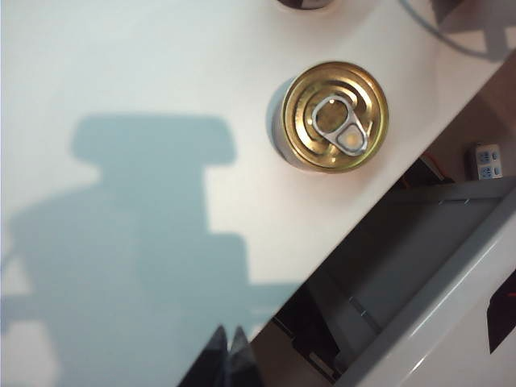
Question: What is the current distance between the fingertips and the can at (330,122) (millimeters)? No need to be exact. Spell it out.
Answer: One hundred twenty-one millimetres.

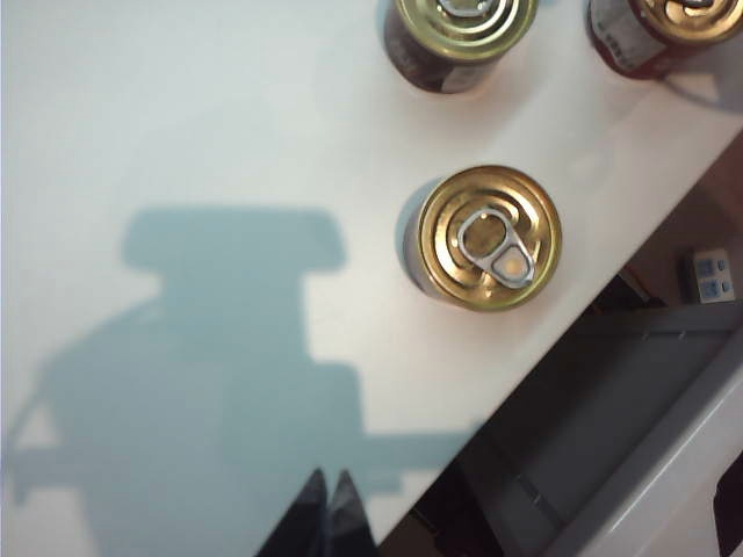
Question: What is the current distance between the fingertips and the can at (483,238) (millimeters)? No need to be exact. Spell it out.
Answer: One hundred twenty-two millimetres.

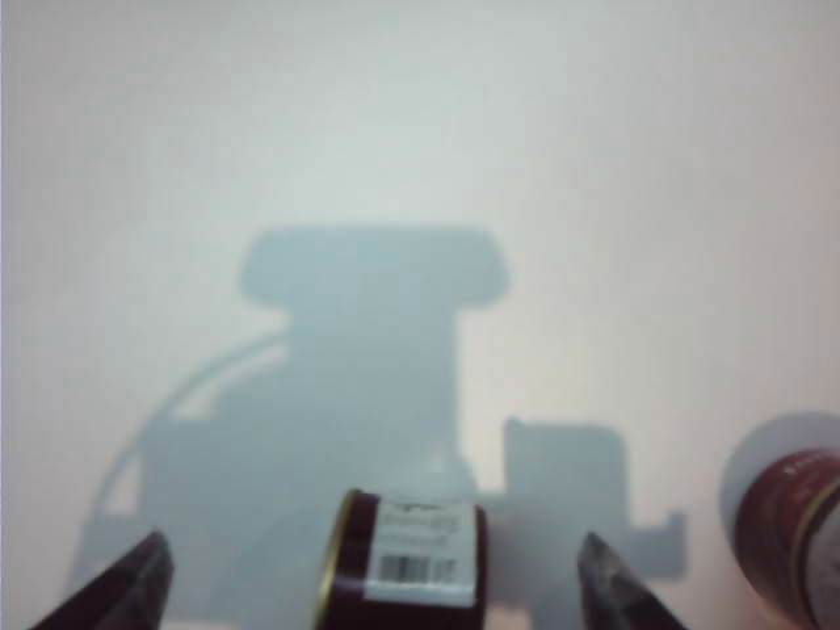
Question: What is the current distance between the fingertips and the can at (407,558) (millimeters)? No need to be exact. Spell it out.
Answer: Forty-three millimetres.

